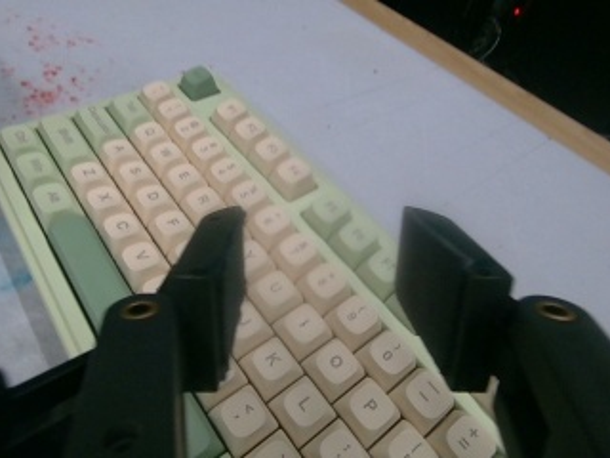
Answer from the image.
| pixel of the letter keys | (277, 292) |
